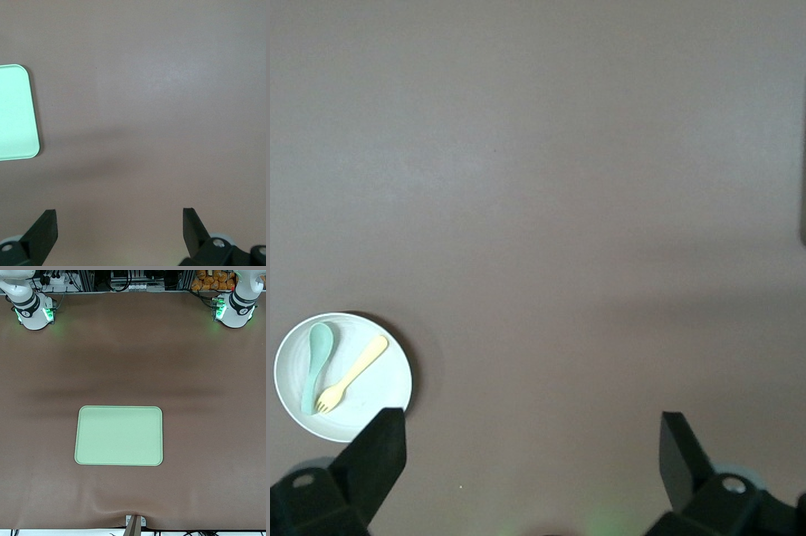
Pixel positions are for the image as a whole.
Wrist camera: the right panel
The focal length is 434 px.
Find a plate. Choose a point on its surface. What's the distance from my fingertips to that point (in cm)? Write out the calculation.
Where the fingertips would meet: at (533, 436), depth ≈ 16.4 cm
Plate: at (368, 390), depth ≈ 64.7 cm
Forward = object depth - fingertip depth = 64.7 - 16.4 = 48.3 cm
Right of the fingertips ≈ -27.7 cm
Down from the fingertips ≈ 11.4 cm
Distance = √(forward² + right² + down²) = √(48.3² + (-27.7)² + 11.4²) = 56.8 cm
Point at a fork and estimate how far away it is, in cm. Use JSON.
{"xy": [352, 373], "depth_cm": 63.7}
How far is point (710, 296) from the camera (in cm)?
62.1
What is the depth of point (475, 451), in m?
0.665
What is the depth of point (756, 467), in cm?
66.6
